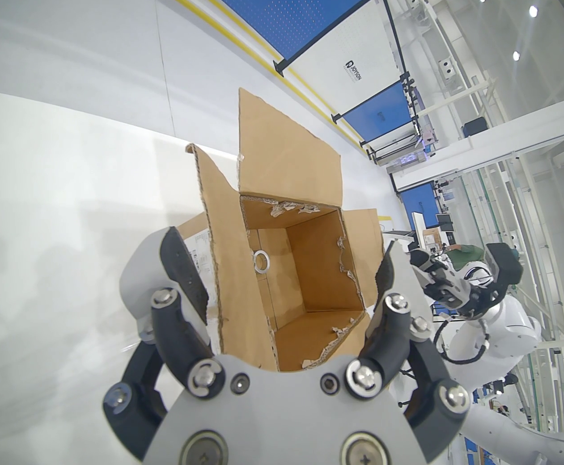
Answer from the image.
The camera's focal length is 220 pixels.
distance from camera to pixel (345, 0) (m) = 1.59
farther from viewpoint pixel (63, 251) vs pixel (497, 353) = pixel (497, 353)
pixel (379, 128) depth (from camera) (m) = 3.48
pixel (379, 128) ↔ pixel (87, 78) distance (m) = 3.76
